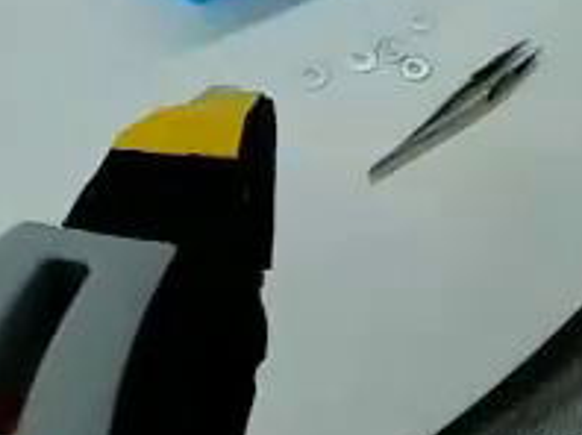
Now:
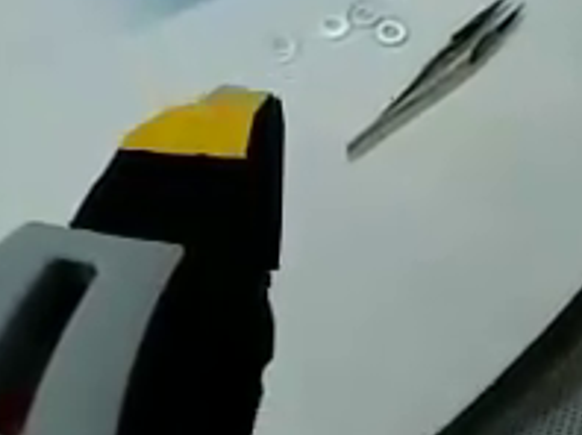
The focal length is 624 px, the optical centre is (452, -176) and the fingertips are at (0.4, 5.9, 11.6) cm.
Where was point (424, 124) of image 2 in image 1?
[442, 153]
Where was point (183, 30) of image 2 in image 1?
[220, 55]
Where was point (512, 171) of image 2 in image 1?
[523, 200]
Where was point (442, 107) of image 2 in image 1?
[460, 139]
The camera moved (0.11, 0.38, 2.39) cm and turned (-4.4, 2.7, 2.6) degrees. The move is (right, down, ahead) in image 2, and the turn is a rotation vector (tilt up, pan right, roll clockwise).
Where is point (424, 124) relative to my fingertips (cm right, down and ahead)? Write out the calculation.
Match in image 1: (442, 153)
Lens distortion: too large to triangulate
Depth by eye ≈ 24.3 cm
Right of the camera ≈ -1.2 cm
Down from the camera ≈ 12.7 cm
From the fingertips = (right, down, depth) - fingertips = (-1.2, 12.7, 24.3) - (0.4, 5.9, 11.6) = (-1.6, 6.8, 12.7) cm
Is that point where the fingertips would close? no
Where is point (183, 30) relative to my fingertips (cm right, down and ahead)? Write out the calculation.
Match in image 1: (220, 55)
Lens distortion: too large to triangulate
Depth by eye ≈ 26.2 cm
Right of the camera ≈ -12.6 cm
Down from the camera ≈ 9.7 cm
From the fingertips = (right, down, depth) - fingertips = (-12.6, 9.7, 26.2) - (0.4, 5.9, 11.6) = (-13.0, 3.8, 14.6) cm
Is that point where the fingertips would close? no
